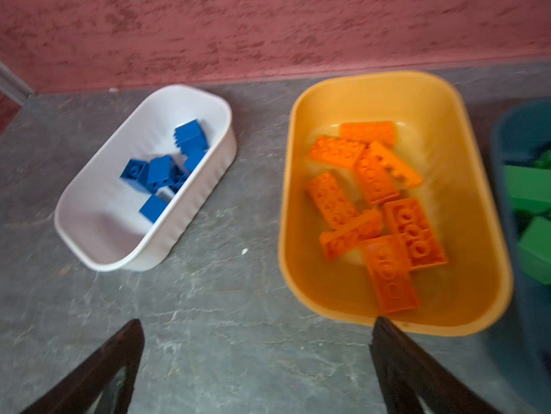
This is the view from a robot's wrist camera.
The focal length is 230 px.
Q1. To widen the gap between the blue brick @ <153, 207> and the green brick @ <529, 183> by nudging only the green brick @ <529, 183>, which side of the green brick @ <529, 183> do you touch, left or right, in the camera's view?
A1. left

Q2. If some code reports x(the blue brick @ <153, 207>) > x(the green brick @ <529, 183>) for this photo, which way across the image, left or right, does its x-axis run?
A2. left

